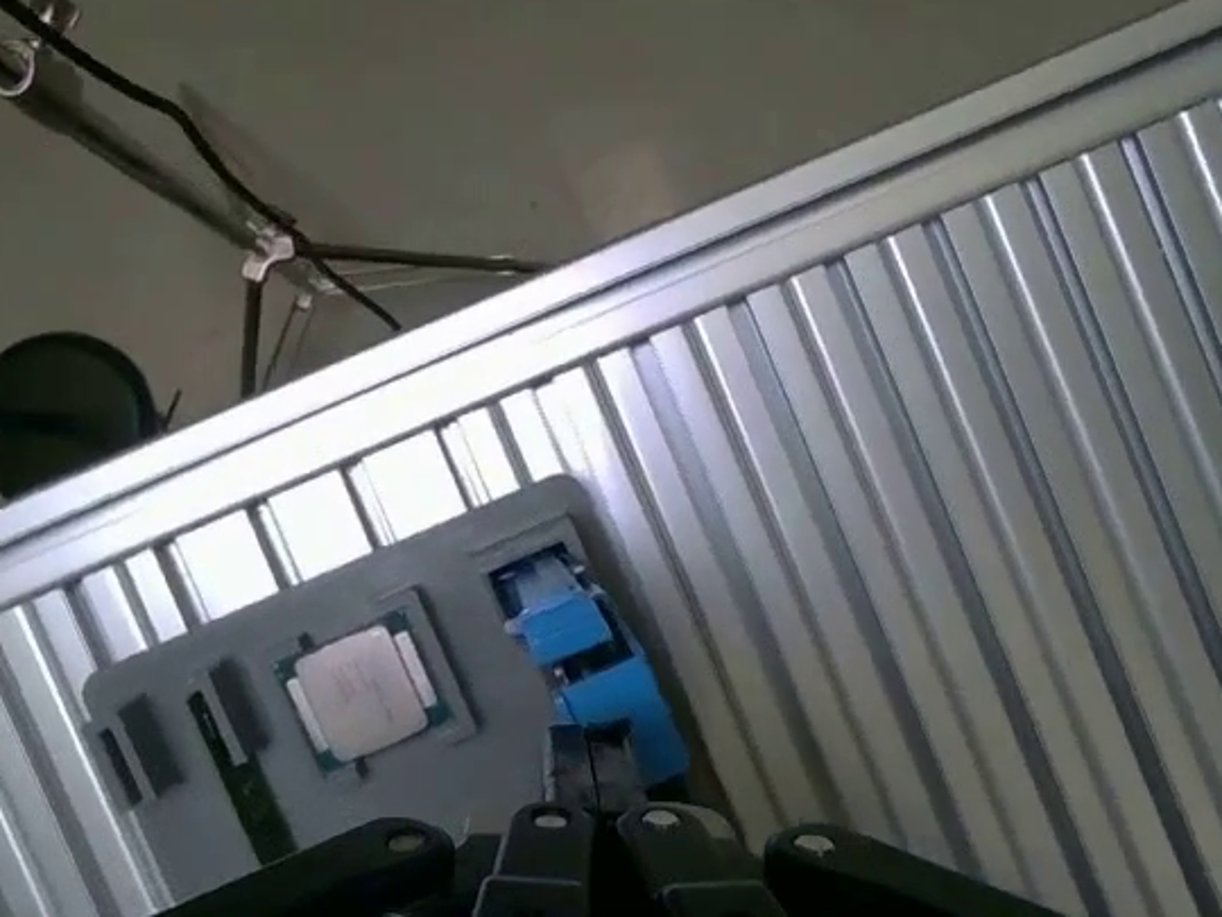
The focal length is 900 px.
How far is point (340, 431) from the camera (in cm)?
33.8
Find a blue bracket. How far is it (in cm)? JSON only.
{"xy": [566, 621], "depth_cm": 20.5}
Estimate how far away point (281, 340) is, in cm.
109.9
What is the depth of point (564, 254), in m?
1.148
